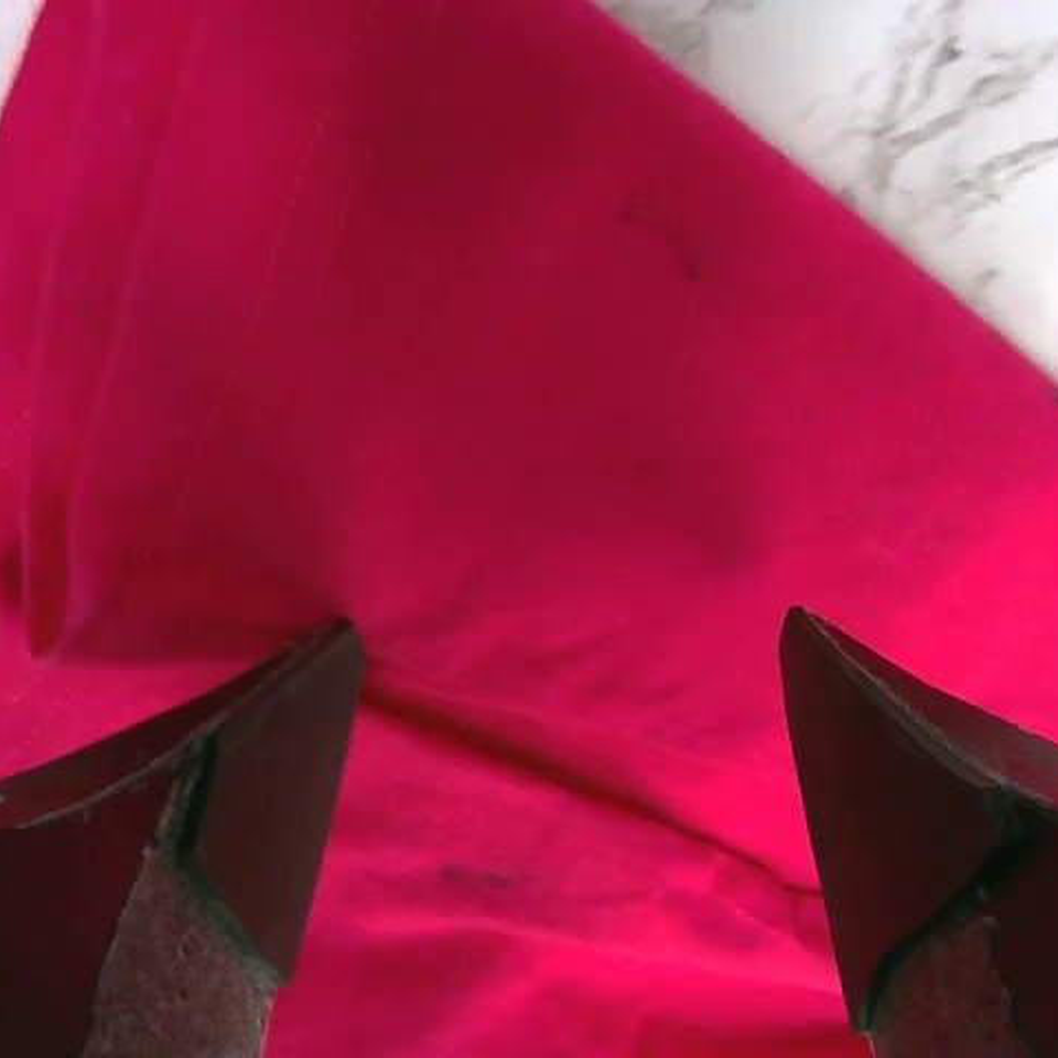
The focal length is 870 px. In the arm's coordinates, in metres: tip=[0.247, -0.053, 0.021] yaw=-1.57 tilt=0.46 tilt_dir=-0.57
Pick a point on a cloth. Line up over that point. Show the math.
Cloth: pixel (411, 318)
Where the gripper would land: (552, 616)
Gap right in the picture ≈ -0.020 m
Gap up in the picture ≈ 0.056 m
Picture right, in the arm's axes = (cos(yaw), sin(yaw)) = (cos(-1.57), sin(-1.57)) = (0.001, -1.000)
Picture up, in the arm's axes = (-sin(yaw), cos(yaw)) = (1.000, 0.001)
Move = gap right × picture right + gap up × picture up = -0.020 × (0.001, -1.000) + 0.056 × (1.000, 0.001) = (0.056, 0.020) m
New position = tip + move = (0.247, -0.053) + (0.056, 0.020) = (0.303, -0.033) m
Distance to move = √(0.056² + 0.020²) = 0.059 m
Already lined up (within 0.02 m)? 0.059 ≥ 0.02, so no
